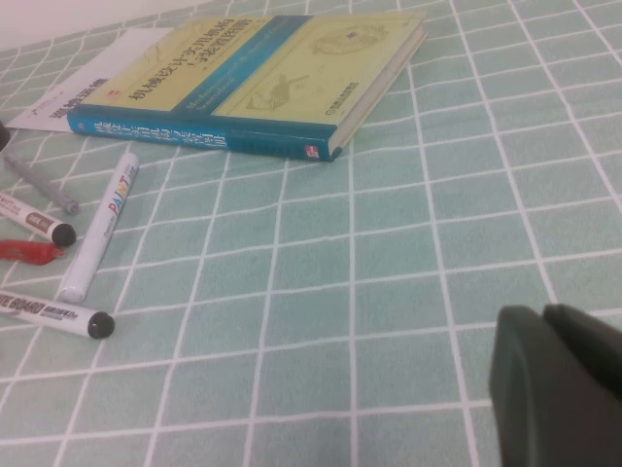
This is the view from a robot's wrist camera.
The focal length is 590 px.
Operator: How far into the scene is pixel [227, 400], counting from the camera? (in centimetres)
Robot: 22.7 centimetres
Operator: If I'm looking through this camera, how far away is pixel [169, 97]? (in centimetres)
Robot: 40.0 centimetres
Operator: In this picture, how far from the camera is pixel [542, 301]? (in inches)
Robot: 9.0 inches
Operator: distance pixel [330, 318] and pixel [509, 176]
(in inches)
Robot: 4.6 inches
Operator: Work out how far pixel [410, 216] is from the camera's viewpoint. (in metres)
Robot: 0.281 metres
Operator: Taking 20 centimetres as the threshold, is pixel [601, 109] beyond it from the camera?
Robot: yes
